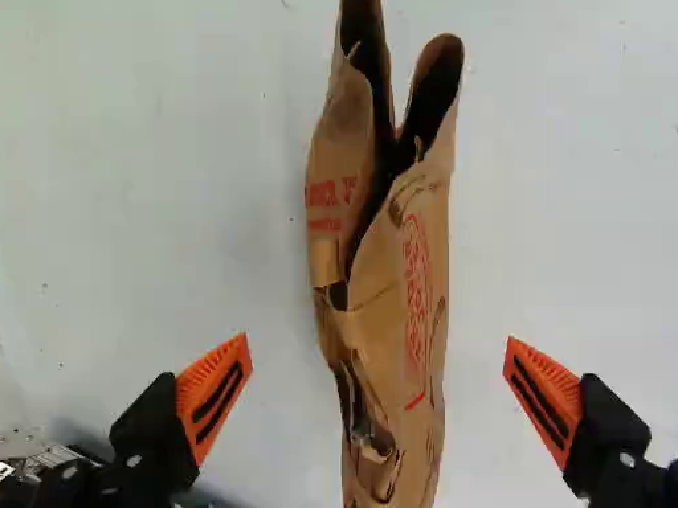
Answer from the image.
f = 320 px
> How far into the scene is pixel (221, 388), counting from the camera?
14.9 centimetres
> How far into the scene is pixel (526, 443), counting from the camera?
50.3 centimetres
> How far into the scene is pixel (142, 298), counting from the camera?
48.2 centimetres
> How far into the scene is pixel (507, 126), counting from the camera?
40.1 centimetres
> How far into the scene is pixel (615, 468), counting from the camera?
8.5 centimetres
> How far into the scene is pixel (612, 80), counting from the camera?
38.0 centimetres
